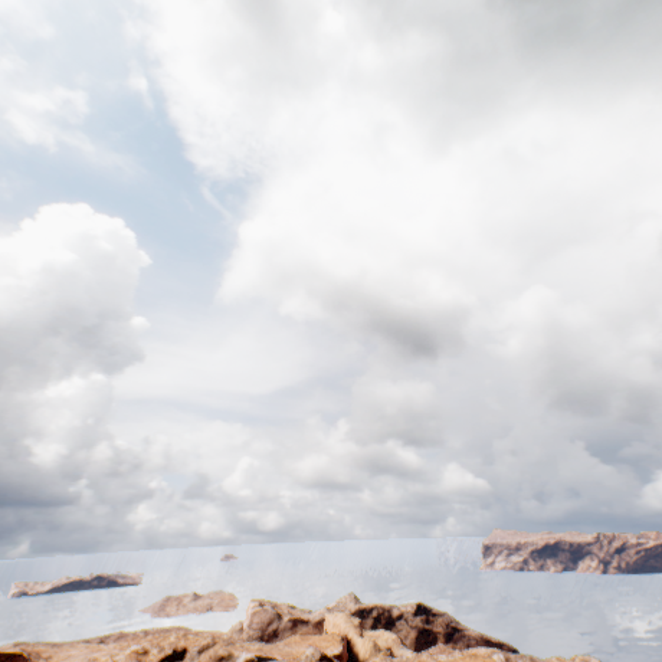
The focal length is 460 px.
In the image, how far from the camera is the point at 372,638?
80.7m

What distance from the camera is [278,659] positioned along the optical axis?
61.8 meters

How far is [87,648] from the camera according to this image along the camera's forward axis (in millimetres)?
71674

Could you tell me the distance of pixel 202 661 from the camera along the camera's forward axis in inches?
2321

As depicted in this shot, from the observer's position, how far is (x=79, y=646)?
72.6 metres

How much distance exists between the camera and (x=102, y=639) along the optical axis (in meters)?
84.4

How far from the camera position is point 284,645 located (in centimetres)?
7482

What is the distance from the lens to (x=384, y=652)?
74.9 m

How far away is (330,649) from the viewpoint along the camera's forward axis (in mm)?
71961
